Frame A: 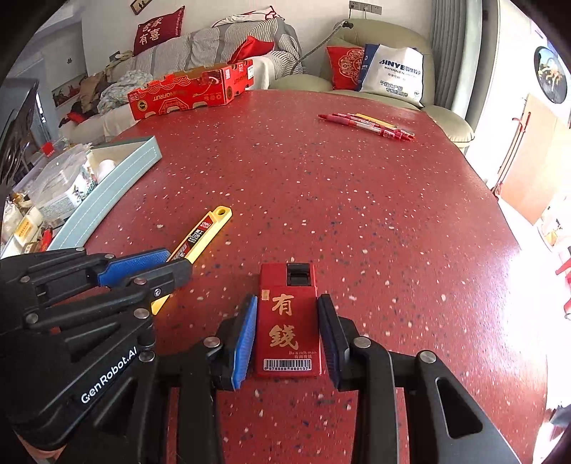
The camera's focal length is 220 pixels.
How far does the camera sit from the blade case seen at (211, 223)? 16.6 cm
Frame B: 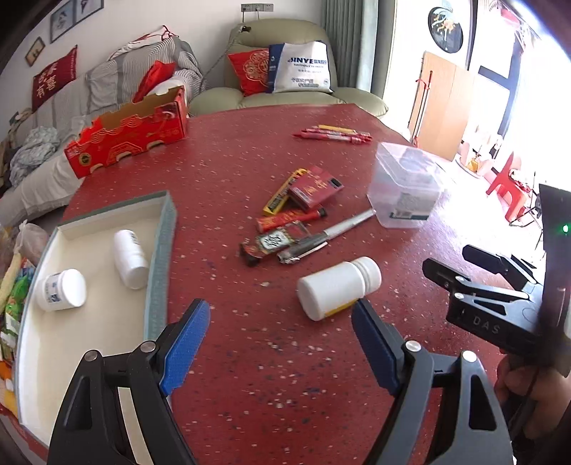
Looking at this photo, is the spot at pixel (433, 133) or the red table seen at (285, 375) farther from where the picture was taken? The spot at pixel (433, 133)
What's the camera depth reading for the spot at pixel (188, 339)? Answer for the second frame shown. 8.3 cm
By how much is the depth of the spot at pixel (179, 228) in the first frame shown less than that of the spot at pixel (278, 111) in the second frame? 31.2 cm
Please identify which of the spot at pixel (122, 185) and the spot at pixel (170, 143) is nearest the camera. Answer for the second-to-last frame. The spot at pixel (122, 185)
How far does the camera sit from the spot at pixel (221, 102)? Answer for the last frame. 82.0 cm
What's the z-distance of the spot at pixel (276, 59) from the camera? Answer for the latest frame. 84.6 cm
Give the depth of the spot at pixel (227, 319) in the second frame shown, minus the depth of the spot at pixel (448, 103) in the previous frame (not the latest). -68.6 cm
